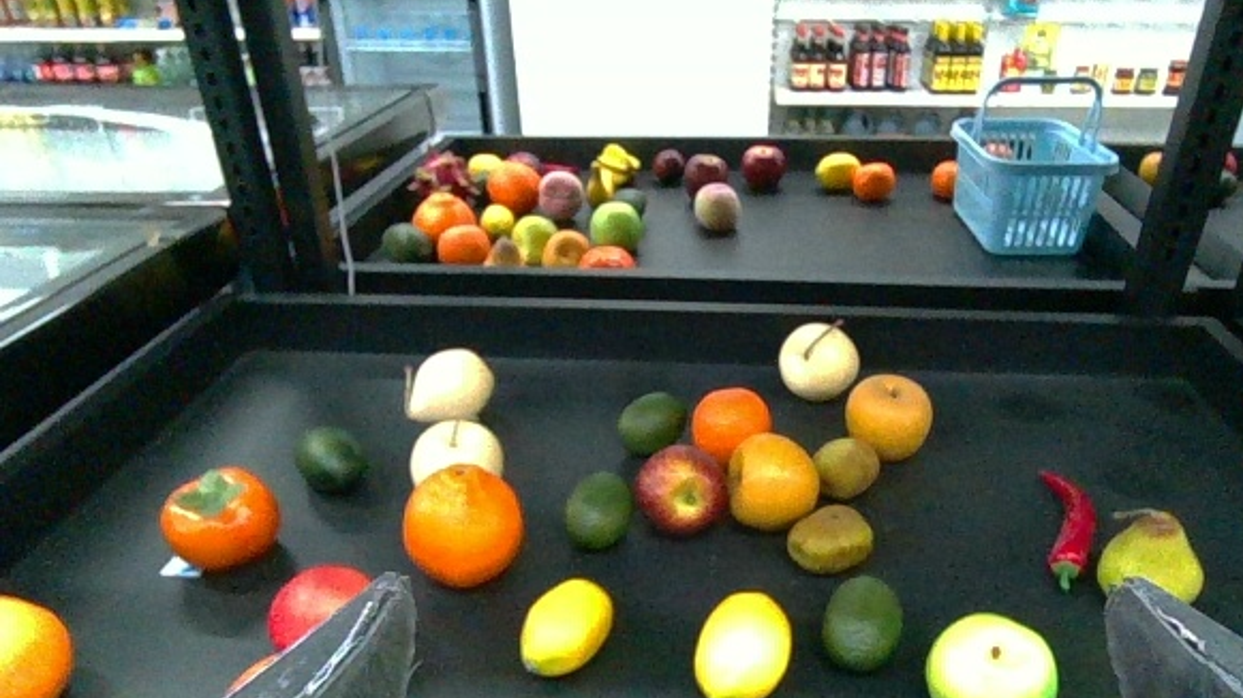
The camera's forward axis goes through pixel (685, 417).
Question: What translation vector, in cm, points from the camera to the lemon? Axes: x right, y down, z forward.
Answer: [4.0, 15.8, 58.5]

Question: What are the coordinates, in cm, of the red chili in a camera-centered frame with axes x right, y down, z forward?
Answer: [34.0, 9.8, 75.2]

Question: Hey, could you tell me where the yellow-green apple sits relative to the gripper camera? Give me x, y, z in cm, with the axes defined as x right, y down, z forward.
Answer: [20.0, 17.2, 55.6]

